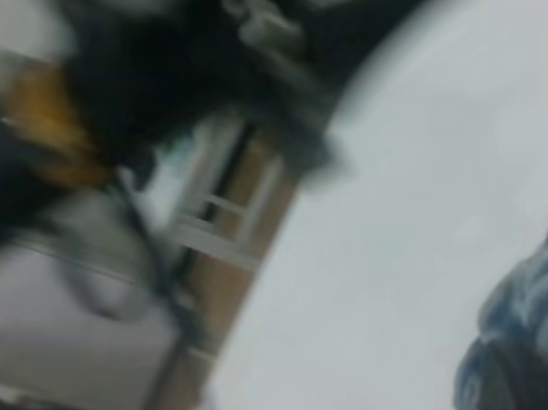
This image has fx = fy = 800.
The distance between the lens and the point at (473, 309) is 20.8 in.
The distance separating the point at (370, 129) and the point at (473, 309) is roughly 10.3 in.
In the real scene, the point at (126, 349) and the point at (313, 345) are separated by 96.3 in, point to point.
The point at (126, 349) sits 118.9 in from the camera.
